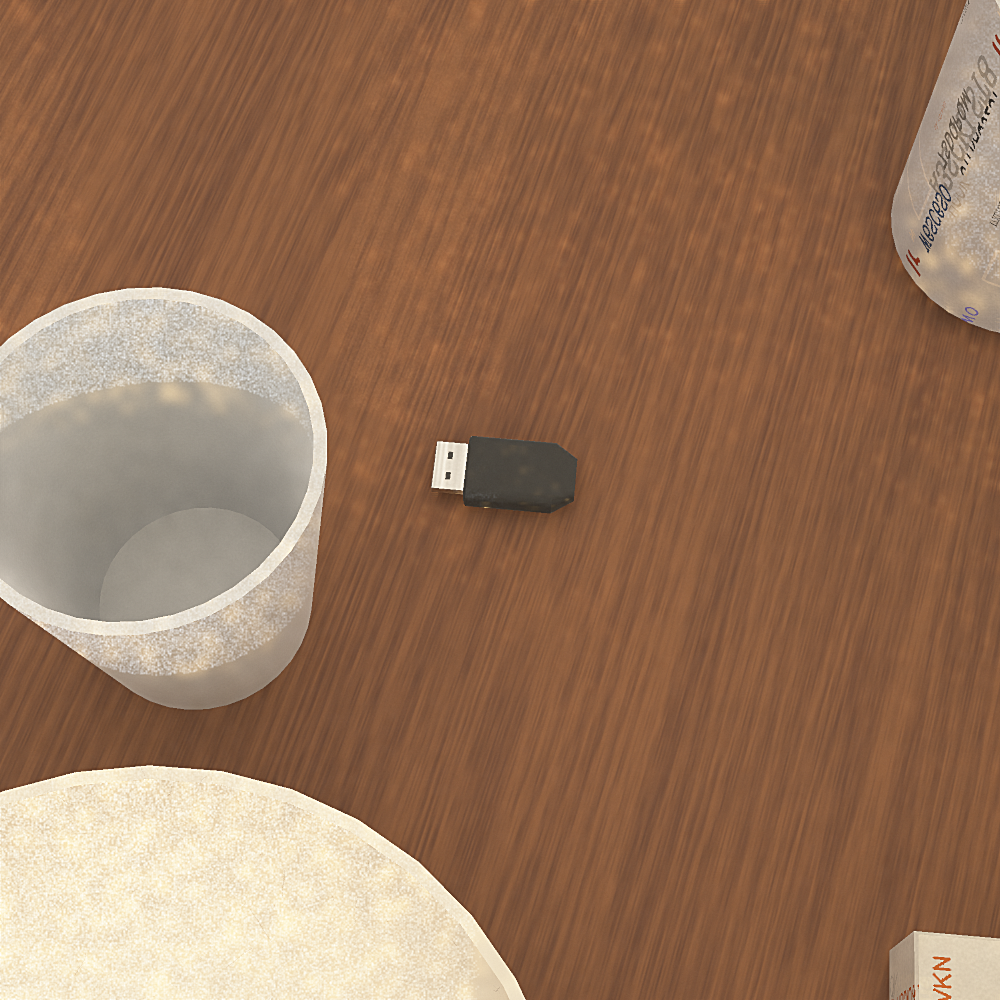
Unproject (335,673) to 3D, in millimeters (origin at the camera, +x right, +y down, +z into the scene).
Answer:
(-43, 45, 446)

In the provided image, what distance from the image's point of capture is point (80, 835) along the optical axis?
0.388 m

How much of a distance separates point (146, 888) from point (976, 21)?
285 mm

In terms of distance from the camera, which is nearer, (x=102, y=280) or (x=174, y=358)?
(x=174, y=358)

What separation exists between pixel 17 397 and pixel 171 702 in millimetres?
91

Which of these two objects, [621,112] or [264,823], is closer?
[264,823]

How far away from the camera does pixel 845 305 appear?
19.36 inches

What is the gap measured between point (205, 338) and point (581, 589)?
0.125 m

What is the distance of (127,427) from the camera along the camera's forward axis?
0.424 m

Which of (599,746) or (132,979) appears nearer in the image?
(132,979)

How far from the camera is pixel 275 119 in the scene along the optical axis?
518mm

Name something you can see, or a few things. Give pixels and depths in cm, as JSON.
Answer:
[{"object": "plug", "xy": [506, 473], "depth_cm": 46.0}]

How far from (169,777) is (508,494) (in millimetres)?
128

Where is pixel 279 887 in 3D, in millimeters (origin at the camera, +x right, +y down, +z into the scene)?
(-51, 90, 396)

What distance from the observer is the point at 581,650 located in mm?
449

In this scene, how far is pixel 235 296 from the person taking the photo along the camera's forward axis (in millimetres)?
493

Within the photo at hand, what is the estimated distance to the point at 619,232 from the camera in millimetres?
502

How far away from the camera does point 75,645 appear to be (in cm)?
37.6
